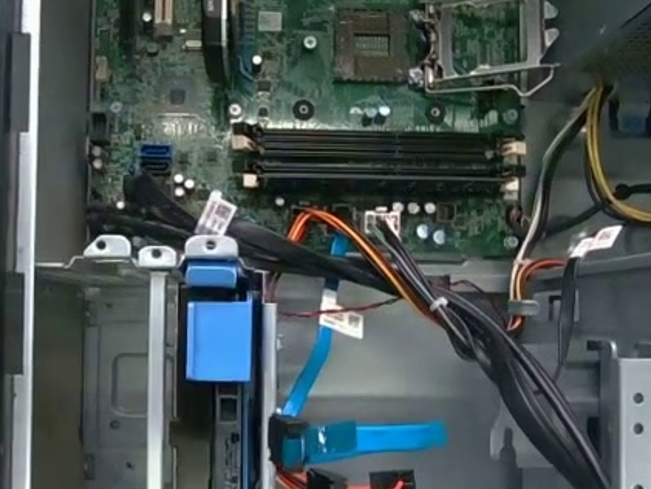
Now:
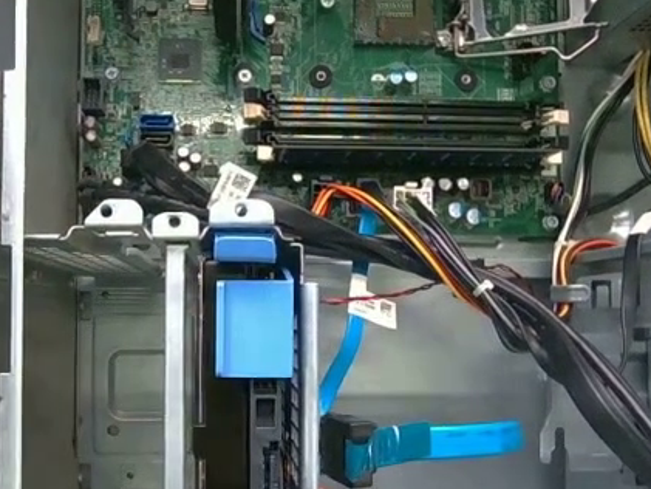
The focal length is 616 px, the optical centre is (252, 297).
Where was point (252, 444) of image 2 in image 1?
[217, 436]
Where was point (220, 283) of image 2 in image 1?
[190, 305]
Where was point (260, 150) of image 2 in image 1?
[246, 178]
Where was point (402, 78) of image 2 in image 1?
[377, 111]
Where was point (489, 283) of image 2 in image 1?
[443, 300]
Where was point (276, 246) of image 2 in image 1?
[237, 275]
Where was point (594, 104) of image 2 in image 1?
[554, 134]
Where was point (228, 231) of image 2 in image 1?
[199, 261]
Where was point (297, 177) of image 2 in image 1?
[280, 201]
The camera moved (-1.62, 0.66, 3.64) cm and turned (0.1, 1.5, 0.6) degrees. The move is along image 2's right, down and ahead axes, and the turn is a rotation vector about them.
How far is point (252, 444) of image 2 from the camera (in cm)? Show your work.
In image 1: (217, 436)
Lens distortion: small
With the camera's turn undone = (217, 436) rotated by (-0.1, -1.5, -0.6) degrees = (202, 438)
Shift in x = 202 - 252 = -50 px
Pixels from centre = 202 - 252 = -50 px
Depth = (focal length × move right - pixels from centre × move ahead) / shift = (616 × (-1.62) - (-50) × 3.64) / (-50) = (-997.92 - (-182)) / (-50) = -815.92 / (-50) = 16.3 cm
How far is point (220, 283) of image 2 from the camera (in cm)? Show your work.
In image 1: (190, 305)
Lens distortion: small
With the camera's turn undone = (190, 305) rotated by (-0.1, -1.5, -0.6) degrees = (174, 307)
Shift in x = 174 - 220 = -46 px
Pixels from centre = 174 - 252 = -78 px
Depth = (focal length × move right - pixels from centre × move ahead) / shift = (616 × (-1.62) - (-78) × 3.64) / (-46) = (-997.92 - (-283.92)) / (-46) = -714 / (-46) = 15.5 cm
